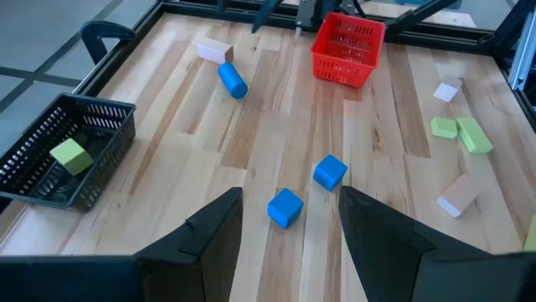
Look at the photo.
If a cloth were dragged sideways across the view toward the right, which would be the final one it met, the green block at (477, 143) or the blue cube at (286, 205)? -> The green block.
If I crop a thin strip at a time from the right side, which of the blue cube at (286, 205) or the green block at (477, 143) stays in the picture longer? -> The blue cube.
